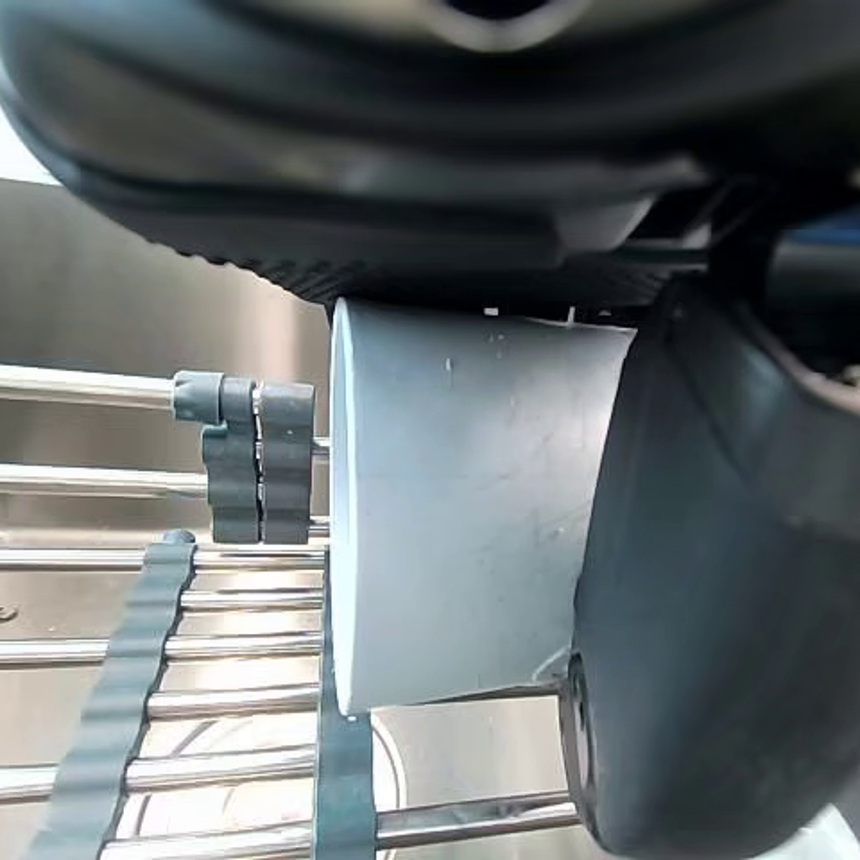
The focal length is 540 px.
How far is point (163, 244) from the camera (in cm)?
5.7
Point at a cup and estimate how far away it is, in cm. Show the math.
Pixel: (454, 520)
Edge pixels: (447, 700), (484, 318)
Size in the image = sqrt((484 - 447)^2 + (700 - 318)^2) = 384 px
True size ≈ 5.8 cm
Depth = focal length * true size / size in the image = 540 * 5.8 / 384 = 8.2 cm
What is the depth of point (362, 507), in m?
0.072
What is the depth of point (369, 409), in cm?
7.4
